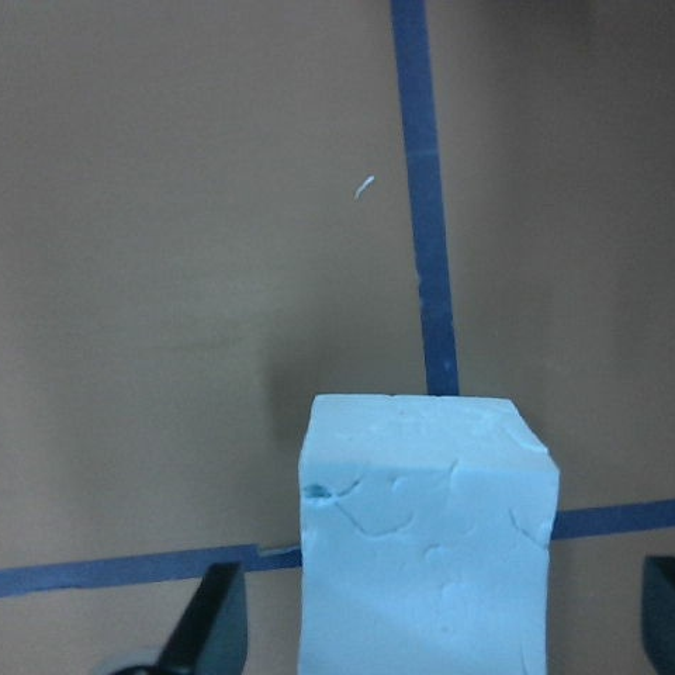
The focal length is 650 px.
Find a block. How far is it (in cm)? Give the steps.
Pixel: (431, 491)
Endpoints: (301, 534), (548, 536)
Size in the image = √((548 - 301)² + (536 - 534)²) = 247 px
Real size ≈ 5.6 cm
Depth = focal length · real size / size in the image = 650 · 5.6 / 247 = 14.7 cm
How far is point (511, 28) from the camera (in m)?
0.185
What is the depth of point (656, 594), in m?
0.139
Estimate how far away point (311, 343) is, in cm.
20.0
